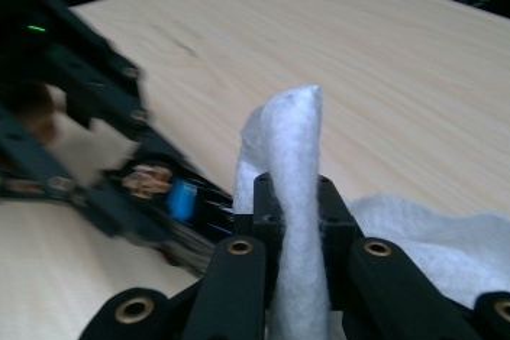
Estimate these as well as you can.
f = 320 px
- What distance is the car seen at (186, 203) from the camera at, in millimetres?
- 123 millimetres.
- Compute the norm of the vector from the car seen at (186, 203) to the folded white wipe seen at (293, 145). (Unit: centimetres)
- 5.3 centimetres.
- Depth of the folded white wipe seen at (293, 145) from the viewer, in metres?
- 0.092 metres.
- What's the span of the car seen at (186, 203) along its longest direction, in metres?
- 0.017 metres.
